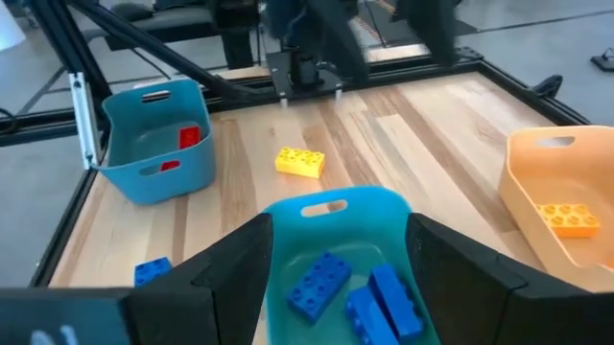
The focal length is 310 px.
How wide does the hand have to open to take the blue block located at 312,293? Report lengths in centimetres. Return JSON.

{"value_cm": 3.5}

Along its longest axis, how long is the blue block located at 312,293? Report lengths in centimetres. Return JSON.

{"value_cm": 6.6}

For this photo, is the blue block located at 312,293 or the teal bin located at 152,110 closer to the camera? Return JSON.

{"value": "blue block"}

Based on this photo, what's the distance between the teal bin located at 152,110 and the blue block located at 312,293? Report lengths in centimetres. Return JSON.

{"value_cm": 41.4}

